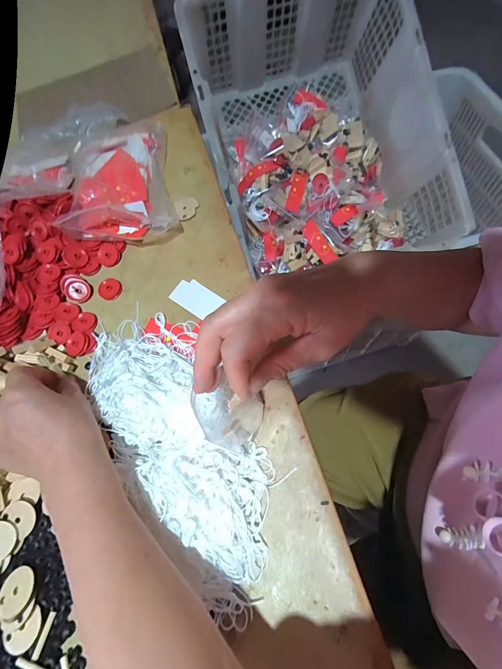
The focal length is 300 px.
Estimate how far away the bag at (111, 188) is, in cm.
43.0
